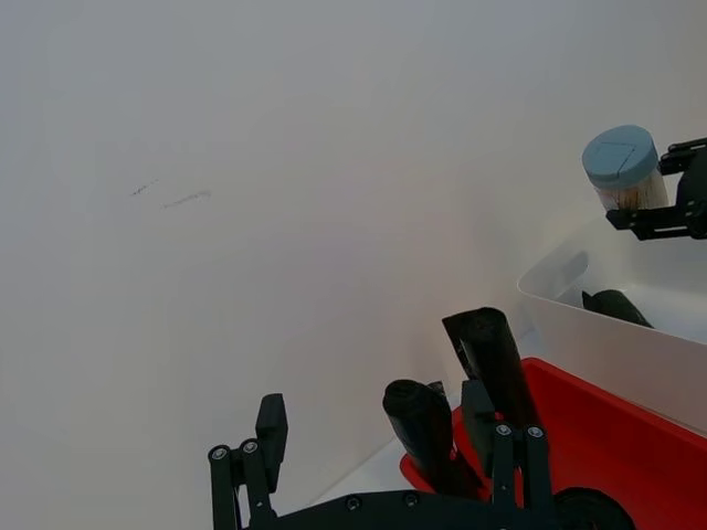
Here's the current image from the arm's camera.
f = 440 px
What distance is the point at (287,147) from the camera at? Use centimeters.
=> about 39.8 centimeters
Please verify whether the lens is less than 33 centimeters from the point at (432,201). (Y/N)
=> N
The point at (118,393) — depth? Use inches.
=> about 14.7 inches
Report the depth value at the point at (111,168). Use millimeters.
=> about 339 millimeters
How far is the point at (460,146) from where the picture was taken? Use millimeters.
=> about 483 millimeters
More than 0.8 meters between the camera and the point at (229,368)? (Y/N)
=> N
